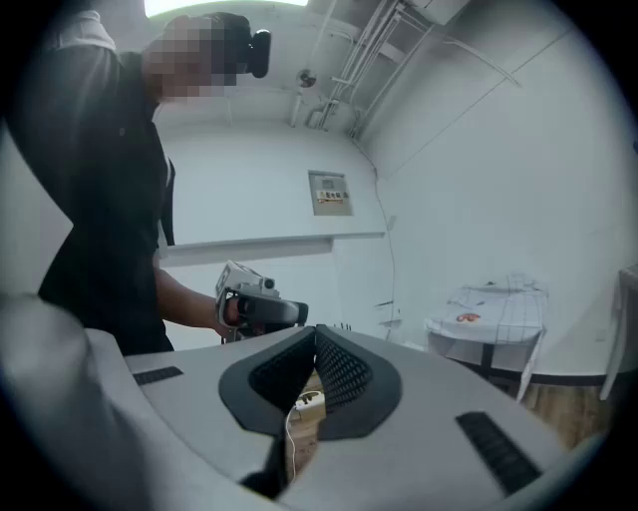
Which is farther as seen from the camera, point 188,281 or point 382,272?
point 382,272

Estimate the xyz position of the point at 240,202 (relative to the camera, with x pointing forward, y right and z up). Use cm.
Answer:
(125.3, -73.1, 48.0)

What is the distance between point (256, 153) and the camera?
1375 millimetres

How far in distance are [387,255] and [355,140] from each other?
172.6cm

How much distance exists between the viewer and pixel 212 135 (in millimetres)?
1238

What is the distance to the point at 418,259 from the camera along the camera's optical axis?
1402mm

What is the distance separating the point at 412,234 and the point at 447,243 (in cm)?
38.6

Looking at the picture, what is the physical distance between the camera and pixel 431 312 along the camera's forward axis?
1.263 metres

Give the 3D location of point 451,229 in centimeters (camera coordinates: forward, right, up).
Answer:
(106.0, 113.7, 22.0)

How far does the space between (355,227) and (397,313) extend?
114.3cm

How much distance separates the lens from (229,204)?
1.217m

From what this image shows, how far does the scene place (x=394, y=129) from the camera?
1.385m

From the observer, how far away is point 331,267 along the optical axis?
154.7 cm

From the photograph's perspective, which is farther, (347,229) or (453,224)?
(347,229)

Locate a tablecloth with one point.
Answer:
(493,305)

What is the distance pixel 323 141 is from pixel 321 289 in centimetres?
182.9

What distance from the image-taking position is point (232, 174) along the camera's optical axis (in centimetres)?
126.2
